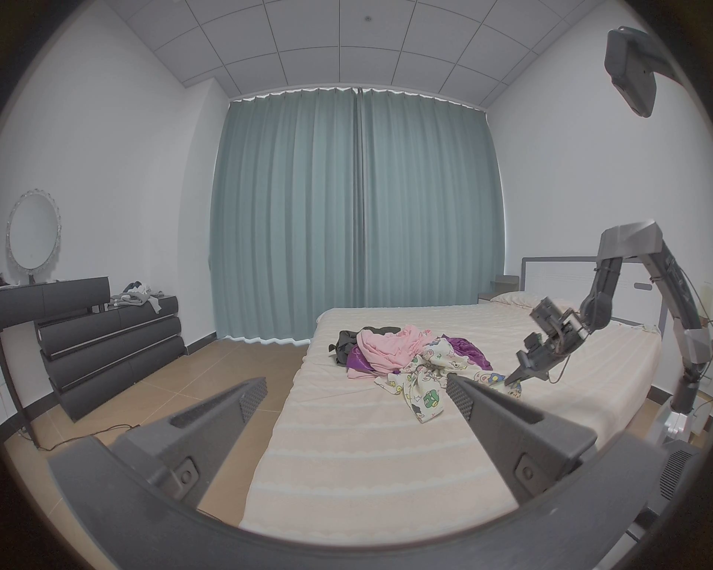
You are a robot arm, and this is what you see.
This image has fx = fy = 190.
[request] What is the depth value of pixel (x=309, y=425)? Answer in m. Number only.
[reply] 0.35
[request] What is the depth value of pixel (x=517, y=338)? Answer in m. Number only.
[reply] 0.72
[request] What is the depth value of pixel (x=192, y=282)? Answer in m. Number only.
[reply] 1.49
